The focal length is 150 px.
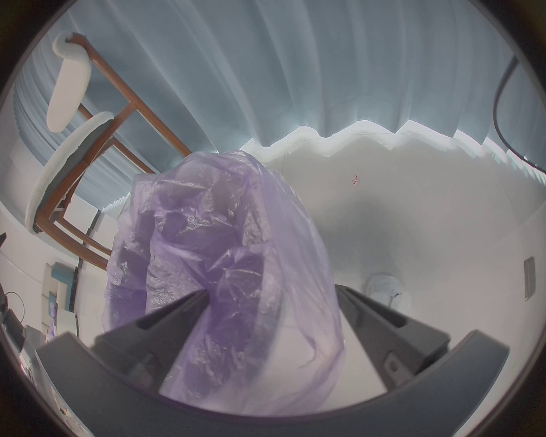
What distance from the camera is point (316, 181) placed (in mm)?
416

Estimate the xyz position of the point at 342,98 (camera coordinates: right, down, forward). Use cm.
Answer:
(21.1, -36.1, 34.2)

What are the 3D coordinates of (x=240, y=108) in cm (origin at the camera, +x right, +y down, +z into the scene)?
(-12.0, -40.6, 45.9)

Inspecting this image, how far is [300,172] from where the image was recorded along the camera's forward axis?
457 mm

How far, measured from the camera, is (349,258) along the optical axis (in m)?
0.279

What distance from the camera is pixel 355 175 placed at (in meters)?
0.376

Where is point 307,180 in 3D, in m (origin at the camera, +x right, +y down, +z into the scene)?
(0.105, -0.113, 0.429)

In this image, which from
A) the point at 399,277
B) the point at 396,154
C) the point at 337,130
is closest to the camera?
the point at 399,277

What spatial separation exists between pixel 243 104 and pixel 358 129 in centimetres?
42.6

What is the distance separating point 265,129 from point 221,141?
20.2 cm

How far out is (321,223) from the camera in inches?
13.57

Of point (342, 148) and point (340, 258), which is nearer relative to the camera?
point (340, 258)

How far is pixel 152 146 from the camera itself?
0.545 meters

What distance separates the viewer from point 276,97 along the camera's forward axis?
391mm

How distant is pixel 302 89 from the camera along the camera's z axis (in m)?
0.350

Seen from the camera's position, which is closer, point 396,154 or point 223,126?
point 396,154

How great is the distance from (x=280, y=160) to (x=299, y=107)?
0.200 meters

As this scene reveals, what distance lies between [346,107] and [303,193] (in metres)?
0.321

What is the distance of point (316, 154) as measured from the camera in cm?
47.6

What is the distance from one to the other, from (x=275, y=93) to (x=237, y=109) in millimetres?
164

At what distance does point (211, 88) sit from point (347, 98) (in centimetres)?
45.3

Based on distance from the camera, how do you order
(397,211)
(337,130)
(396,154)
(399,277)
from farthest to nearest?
(337,130)
(396,154)
(397,211)
(399,277)

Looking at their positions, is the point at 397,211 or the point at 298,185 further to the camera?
the point at 298,185
